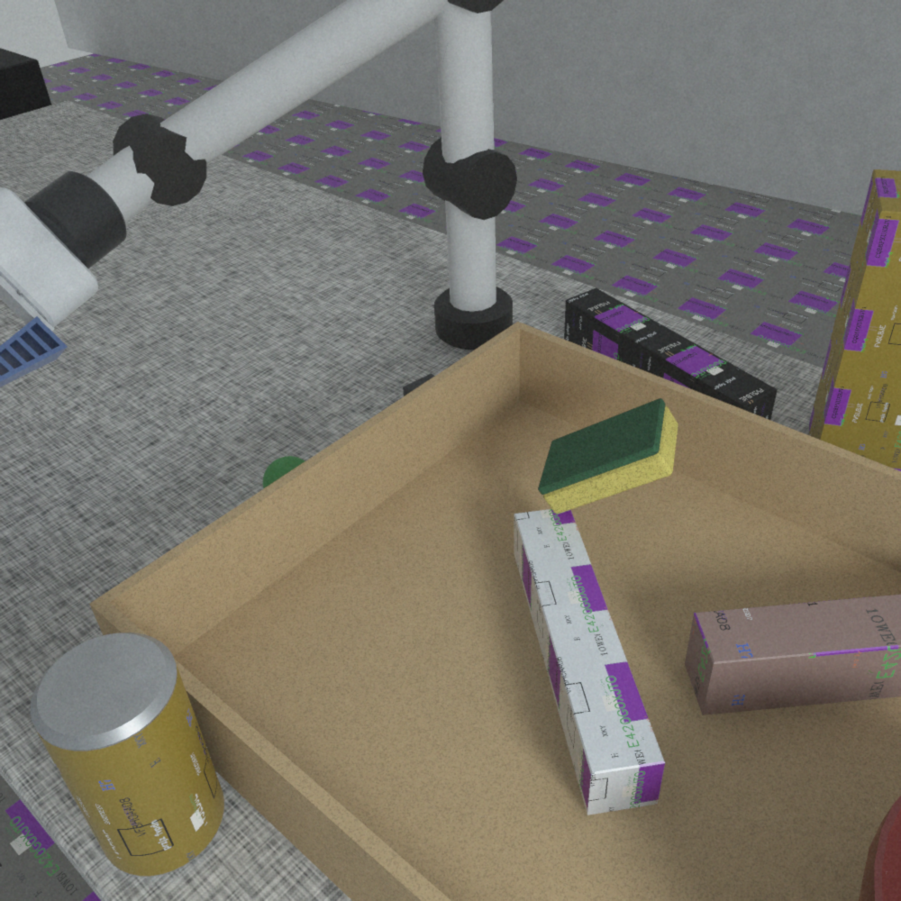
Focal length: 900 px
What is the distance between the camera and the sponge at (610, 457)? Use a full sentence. The range from the camera to the sponge at (610, 457) is 57.7 cm.
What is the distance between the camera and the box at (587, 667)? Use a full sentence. The range from the camera to the box at (587, 667) is 51.0 cm.
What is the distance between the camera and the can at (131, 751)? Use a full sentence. The range from the camera to the can at (131, 751) is 40.6 cm.
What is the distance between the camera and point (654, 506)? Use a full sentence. The range from the camera to point (654, 506) is 67.1 cm.
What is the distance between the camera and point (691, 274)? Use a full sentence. The range from the camera to point (691, 274) is 250.0 cm.
